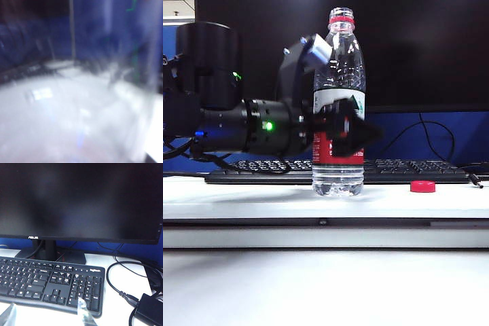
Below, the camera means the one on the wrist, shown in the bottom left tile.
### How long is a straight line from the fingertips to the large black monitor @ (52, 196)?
The large black monitor @ (52, 196) is 29.4 cm away.

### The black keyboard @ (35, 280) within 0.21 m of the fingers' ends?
no

